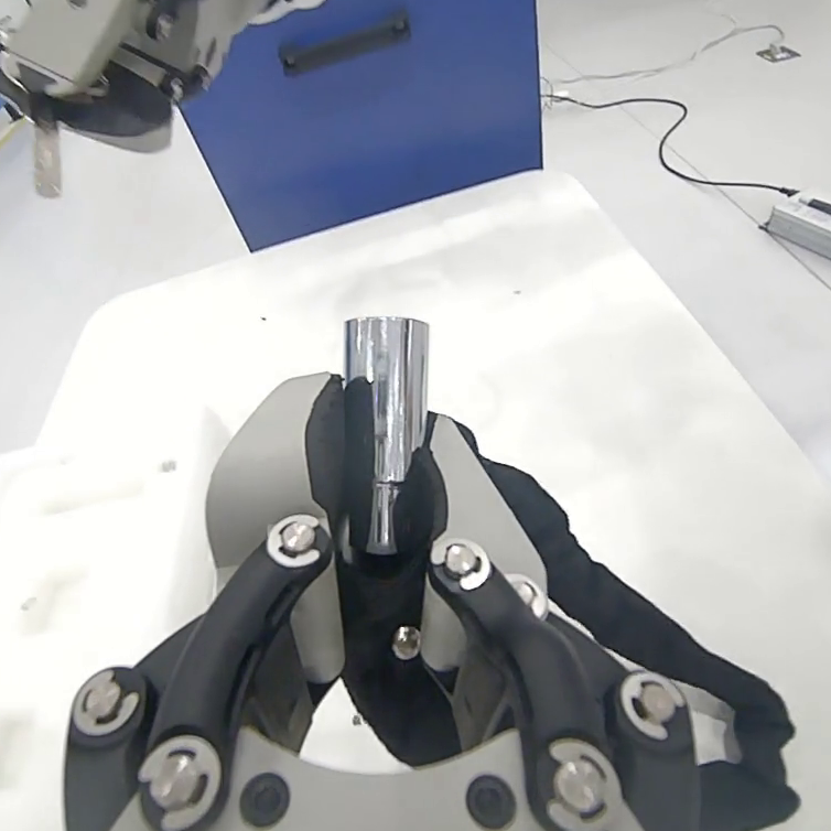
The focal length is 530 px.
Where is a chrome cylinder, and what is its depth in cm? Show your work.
Location: (388, 353)
Edges: (380, 553), (387, 317)
Size in the image = √((387 − 380)² + (553 − 317)²) = 236 px
True size ≈ 5.1 cm
Distance from the camera = focal length × true size / size in the image = 530 × 5.1 / 236 = 11.5 cm
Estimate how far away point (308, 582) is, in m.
0.084
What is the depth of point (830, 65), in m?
1.770
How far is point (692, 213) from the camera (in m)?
1.444
